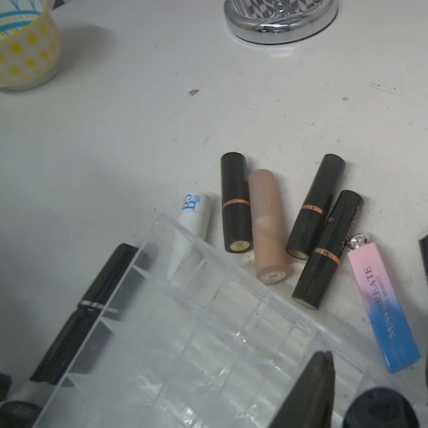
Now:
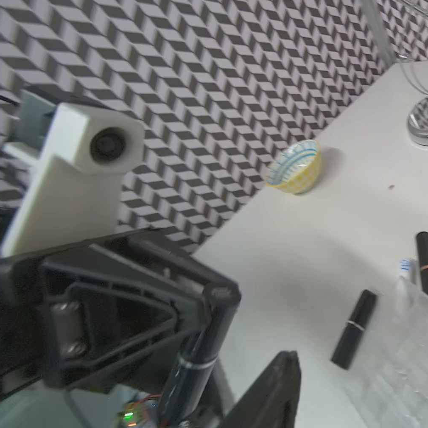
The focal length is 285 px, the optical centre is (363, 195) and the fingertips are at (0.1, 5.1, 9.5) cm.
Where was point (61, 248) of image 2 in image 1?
out of view
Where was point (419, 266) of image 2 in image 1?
[222, 201]
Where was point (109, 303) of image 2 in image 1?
out of view
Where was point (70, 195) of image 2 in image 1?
out of view
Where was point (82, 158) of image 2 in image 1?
out of view
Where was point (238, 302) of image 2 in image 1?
out of view
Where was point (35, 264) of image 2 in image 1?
out of view
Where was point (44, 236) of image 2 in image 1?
out of view
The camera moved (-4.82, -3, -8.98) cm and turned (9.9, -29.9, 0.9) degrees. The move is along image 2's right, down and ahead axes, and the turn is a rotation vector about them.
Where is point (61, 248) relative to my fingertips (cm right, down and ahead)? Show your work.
Same point in image 1: out of view, so can't triangulate
Estimated depth ≈ 15.2 cm
Right of the camera ≈ -16.3 cm
Down from the camera ≈ 2.6 cm
From the fingertips = (right, down, depth) - fingertips = (-16.3, 2.6, 15.2) - (0.1, 5.1, 9.5) = (-16.4, -2.5, 5.7) cm
Between the fingers? no
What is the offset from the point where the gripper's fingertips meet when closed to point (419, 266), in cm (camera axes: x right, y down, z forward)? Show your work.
Same point in image 1: (222, 201)
Lens distortion: small
Corrected for the turn = (222, 201) rotated by (-9.9, 29.9, -0.9) degrees = (381, 250)
Disparity in x = 381 - 419 = -38 px
Pixels from centre = 381 - 363 = 18 px
Depth = (focal length × move right - pixels from centre × move ahead) / disparity = (285 × (-4.82) - 18 × (-8.98)) / (-38) = (-1373.7 - (-161.64)) / (-38) = -1212.06 / (-38) = 31.9 cm
Right of the camera ≈ 6.2 cm
Down from the camera ≈ 7.4 cm
From the fingertips = (right, down, depth) - fingertips = (6.2, 7.4, 31.9) - (0.1, 5.1, 9.5) = (6.1, 2.3, 22.4) cm
Between the fingers? no
